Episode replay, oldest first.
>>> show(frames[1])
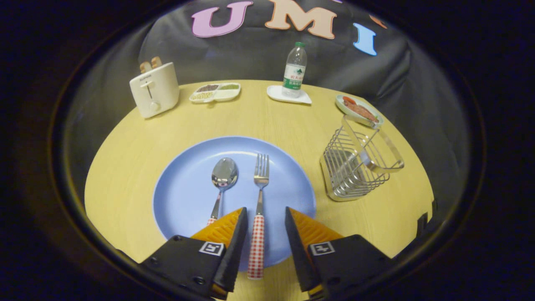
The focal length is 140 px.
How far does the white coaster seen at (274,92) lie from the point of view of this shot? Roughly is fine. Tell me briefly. About 16 inches from the camera.
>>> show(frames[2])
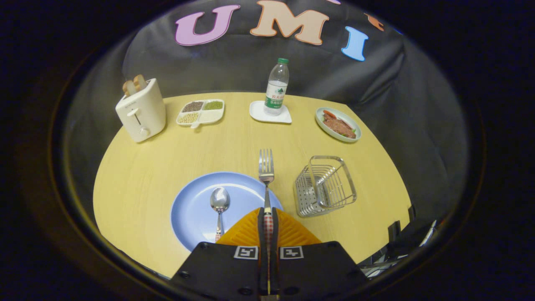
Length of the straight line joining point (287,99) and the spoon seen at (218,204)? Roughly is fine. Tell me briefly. Close to 21 inches.
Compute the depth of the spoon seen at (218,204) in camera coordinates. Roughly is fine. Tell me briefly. Approximately 9 inches.
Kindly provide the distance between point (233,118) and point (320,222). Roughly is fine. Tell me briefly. Close to 16 inches.
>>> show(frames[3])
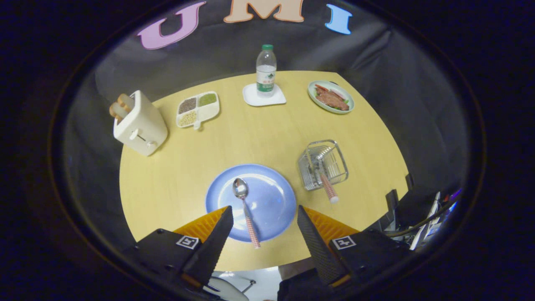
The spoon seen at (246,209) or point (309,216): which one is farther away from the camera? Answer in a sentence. The spoon seen at (246,209) is farther.
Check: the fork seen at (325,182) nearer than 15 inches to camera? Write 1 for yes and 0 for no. 1
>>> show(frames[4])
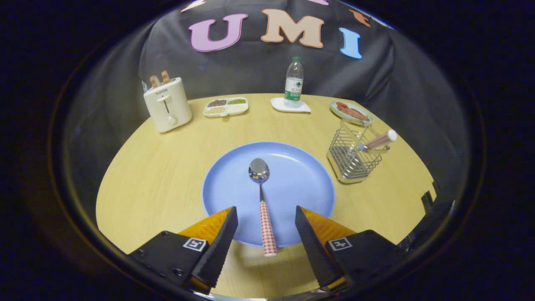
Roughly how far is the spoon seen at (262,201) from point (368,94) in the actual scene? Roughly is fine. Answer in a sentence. I'd say 41 inches.
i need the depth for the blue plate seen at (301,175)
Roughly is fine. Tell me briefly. Roughly 9 inches.
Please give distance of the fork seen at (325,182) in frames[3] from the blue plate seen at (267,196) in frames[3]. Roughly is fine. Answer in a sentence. They're about 6 inches apart.
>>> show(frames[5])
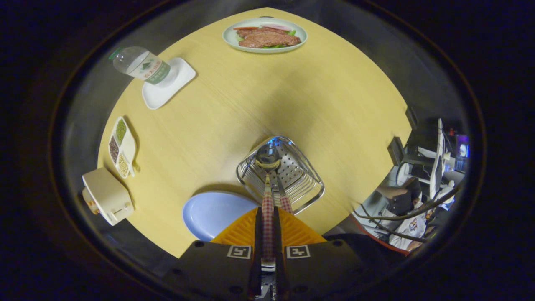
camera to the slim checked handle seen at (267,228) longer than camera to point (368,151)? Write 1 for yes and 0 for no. 0
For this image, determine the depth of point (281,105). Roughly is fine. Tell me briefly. Roughly 9 inches.
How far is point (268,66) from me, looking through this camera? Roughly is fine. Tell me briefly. Estimated at 9 inches.
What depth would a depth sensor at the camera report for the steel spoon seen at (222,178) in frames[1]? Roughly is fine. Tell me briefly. Close to 7 inches.
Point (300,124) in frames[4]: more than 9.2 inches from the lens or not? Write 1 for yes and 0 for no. 1
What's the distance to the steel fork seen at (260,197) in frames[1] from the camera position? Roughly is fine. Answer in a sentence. The steel fork seen at (260,197) in frames[1] sits about 6 inches away.
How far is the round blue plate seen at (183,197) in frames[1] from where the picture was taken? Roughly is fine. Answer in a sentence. It's 6 inches away.
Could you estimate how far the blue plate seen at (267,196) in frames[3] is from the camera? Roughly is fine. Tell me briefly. Depth: 12 inches.
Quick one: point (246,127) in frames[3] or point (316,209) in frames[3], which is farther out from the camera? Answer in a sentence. Point (246,127) in frames[3] is the farther one.
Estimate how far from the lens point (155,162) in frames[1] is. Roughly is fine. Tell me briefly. 7 inches or so.
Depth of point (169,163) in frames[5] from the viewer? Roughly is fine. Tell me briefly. Depth: 9 inches.
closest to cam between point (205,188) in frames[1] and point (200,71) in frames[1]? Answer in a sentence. That's point (205,188) in frames[1].
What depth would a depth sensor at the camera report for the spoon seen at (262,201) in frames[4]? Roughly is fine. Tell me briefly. Roughly 7 inches.
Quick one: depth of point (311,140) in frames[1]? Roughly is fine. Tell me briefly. About 10 inches.
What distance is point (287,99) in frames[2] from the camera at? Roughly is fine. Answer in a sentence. The camera is 22 inches from point (287,99) in frames[2].
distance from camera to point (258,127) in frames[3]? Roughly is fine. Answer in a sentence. I'd estimate 16 inches.
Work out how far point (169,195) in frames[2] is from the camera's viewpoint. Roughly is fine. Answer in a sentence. Its depth is about 9 inches.
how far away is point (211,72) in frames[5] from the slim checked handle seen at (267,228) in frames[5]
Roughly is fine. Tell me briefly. Straight line: 12 inches.
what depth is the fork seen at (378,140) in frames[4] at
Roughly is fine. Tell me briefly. 5 inches, roughly.
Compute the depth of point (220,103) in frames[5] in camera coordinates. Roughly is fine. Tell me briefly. About 9 inches from the camera.
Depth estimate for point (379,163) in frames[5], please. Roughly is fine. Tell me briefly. About 11 inches from the camera.
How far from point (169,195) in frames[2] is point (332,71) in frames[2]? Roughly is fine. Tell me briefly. Straight line: 34 inches.
